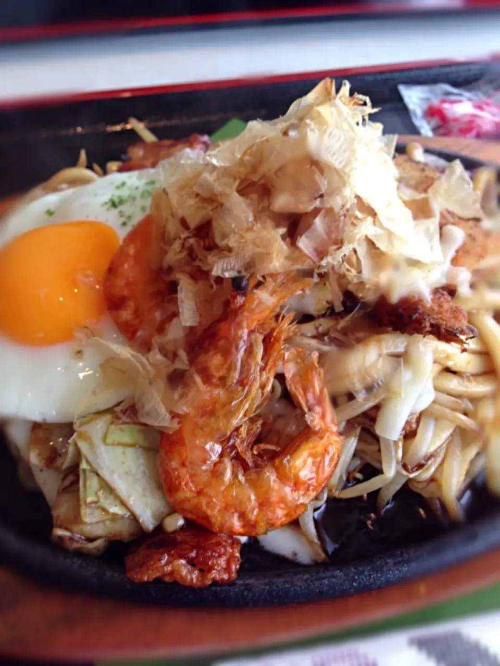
true distance the fried shrimp seen at (239, 423) to pixel (302, 216) (centimeters) ... 6.7
distance camera to pixel (67, 281) (centimeters) ... 29.6
3D dist pixel (317, 103) to pixel (67, 281) (centimeters) ... 10.5
distance camera to the fried shrimp seen at (239, 423) (centimeters) ... 26.5
pixel (317, 103) observed depth (centimeters) ... 26.2
camera-to-pixel (302, 216) distance (centimeters) ... 26.3
pixel (1, 469) camera range (centimeters) ... 29.8
